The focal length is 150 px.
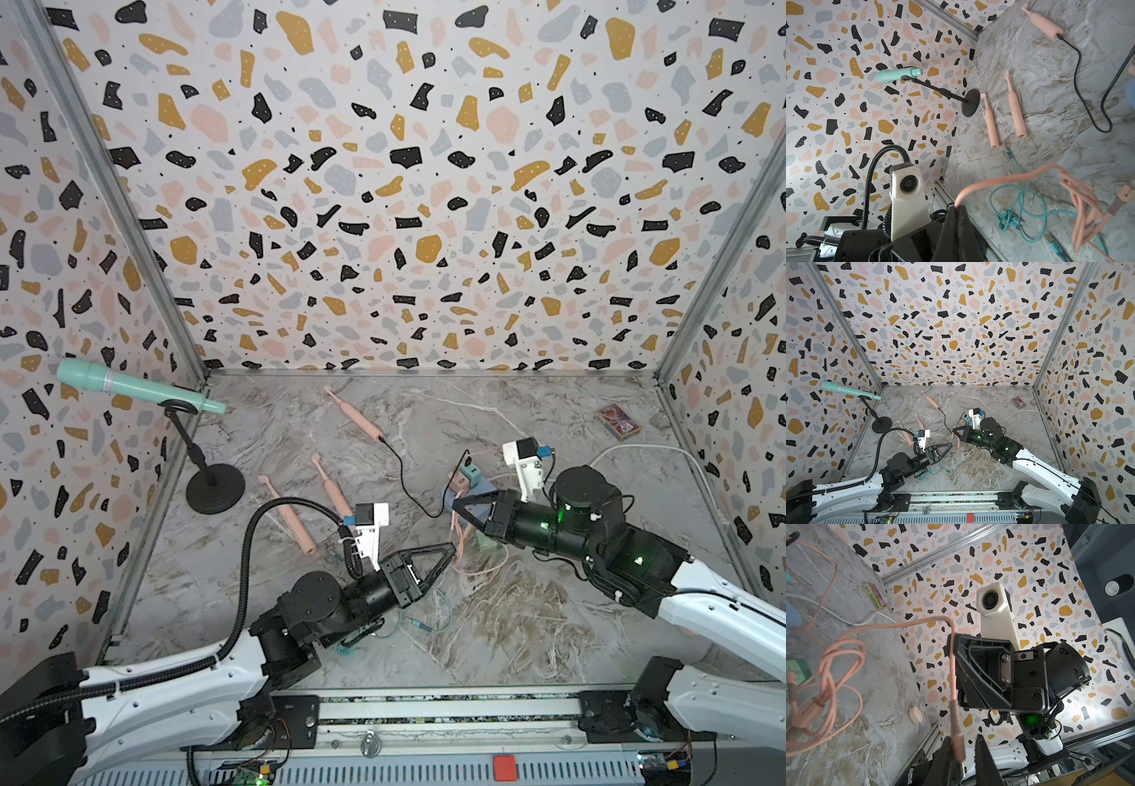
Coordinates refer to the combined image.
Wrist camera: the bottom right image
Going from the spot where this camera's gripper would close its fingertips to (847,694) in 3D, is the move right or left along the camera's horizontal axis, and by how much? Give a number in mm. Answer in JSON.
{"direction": "left", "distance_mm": 238}

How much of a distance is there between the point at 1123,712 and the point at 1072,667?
2.795 feet

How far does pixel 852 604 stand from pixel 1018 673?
1.640 ft

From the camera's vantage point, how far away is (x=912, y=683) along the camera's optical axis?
24.13 inches

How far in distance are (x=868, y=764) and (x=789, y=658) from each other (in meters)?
0.227

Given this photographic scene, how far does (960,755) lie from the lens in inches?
3.12

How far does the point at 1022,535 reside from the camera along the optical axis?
76.5cm

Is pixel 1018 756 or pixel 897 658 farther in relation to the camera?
pixel 897 658

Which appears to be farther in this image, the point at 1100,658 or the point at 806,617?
the point at 1100,658

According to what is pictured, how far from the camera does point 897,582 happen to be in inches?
31.01

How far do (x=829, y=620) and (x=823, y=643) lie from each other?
2.66 inches

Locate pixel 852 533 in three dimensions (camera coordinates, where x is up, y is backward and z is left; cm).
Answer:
(40.9, -54.8, 38.6)

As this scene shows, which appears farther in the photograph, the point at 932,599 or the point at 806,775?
the point at 932,599

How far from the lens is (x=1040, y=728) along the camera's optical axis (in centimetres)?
22.7

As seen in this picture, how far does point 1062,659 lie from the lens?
7.73 inches

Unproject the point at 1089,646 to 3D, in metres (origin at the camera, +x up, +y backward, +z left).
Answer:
(0.040, -0.729, -0.645)

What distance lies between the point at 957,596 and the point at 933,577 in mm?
157

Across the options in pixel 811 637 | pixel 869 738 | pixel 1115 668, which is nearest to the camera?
pixel 811 637

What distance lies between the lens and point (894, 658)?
549 millimetres

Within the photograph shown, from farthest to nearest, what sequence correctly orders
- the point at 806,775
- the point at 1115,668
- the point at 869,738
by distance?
the point at 1115,668 > the point at 869,738 > the point at 806,775

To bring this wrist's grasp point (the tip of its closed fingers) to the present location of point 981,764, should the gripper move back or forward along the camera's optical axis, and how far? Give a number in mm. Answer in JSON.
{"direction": "back", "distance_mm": 25}

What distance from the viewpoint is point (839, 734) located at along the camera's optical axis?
261 mm

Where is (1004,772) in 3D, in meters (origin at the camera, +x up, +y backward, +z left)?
(-0.302, -0.391, -0.122)

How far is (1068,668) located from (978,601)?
5.60 inches

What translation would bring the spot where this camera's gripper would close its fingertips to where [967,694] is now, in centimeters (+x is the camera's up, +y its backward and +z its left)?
(1.9, -4.1, -0.6)

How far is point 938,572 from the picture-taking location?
0.783m

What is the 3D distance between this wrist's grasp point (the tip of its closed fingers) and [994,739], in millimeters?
715
